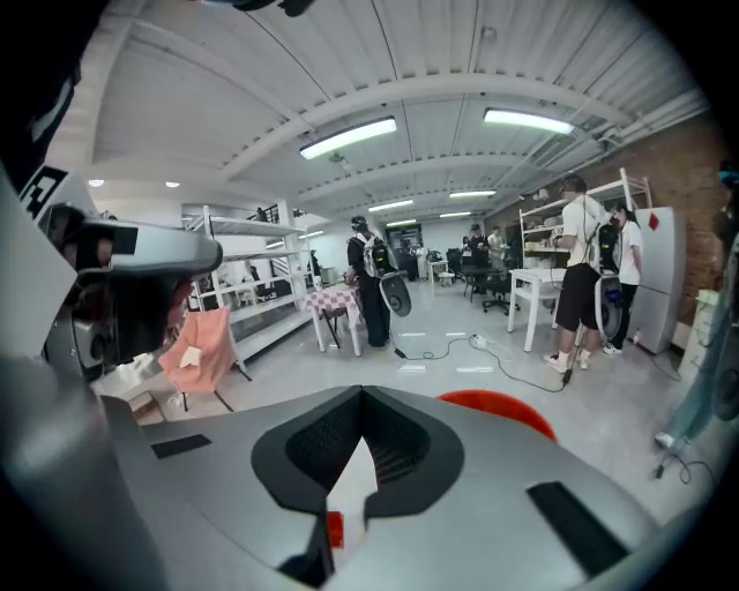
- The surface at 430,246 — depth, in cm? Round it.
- 550 cm.
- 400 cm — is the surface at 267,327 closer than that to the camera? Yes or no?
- Yes.
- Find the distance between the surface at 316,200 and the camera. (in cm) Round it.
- 400 cm.
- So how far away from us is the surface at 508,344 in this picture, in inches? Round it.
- 61 in.
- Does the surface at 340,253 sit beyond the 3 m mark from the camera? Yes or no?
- Yes.
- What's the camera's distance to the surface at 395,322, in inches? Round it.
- 107 in.
